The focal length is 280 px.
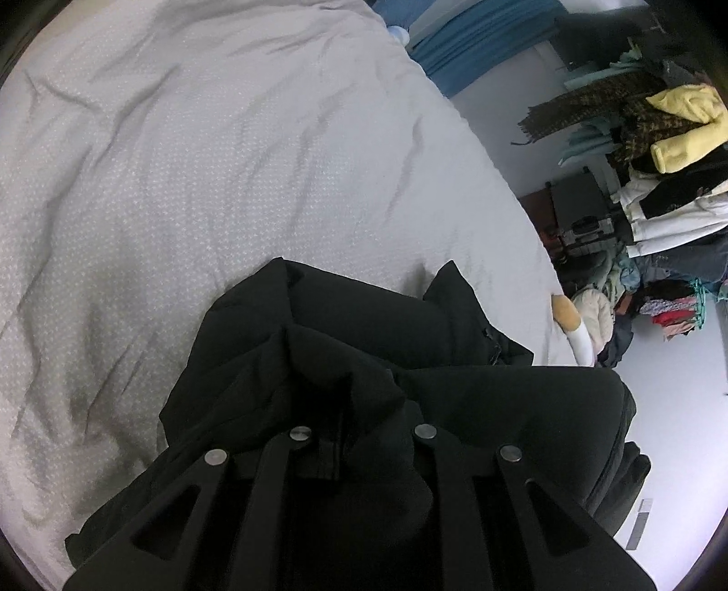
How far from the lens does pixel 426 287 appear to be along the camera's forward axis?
348 millimetres

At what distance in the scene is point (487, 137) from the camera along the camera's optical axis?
1670 millimetres

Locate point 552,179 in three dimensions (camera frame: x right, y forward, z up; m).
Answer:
(1.514, 1.648, 0.988)

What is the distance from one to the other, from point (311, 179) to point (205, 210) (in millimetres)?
117

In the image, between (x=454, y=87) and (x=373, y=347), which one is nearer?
(x=373, y=347)

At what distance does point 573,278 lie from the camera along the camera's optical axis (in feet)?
4.896

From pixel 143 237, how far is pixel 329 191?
0.628ft

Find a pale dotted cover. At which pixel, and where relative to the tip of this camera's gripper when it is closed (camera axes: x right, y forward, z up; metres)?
(204, 159), offset (-0.138, 0.071, 0.167)

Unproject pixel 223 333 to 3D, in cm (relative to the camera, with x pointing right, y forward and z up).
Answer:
(-8.7, 16.7, -1.8)

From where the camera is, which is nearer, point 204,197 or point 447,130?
point 204,197

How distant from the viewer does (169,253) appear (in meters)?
0.180

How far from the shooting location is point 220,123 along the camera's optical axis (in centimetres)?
21.1

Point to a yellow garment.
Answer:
[691,145]

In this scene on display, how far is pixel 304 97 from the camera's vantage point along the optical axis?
275 millimetres

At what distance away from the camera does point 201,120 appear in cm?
19.8

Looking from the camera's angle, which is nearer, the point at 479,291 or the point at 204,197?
the point at 204,197

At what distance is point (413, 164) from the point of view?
38.1 centimetres

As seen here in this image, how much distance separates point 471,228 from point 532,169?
1926 mm

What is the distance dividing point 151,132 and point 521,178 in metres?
2.377

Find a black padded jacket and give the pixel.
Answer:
(364,318)
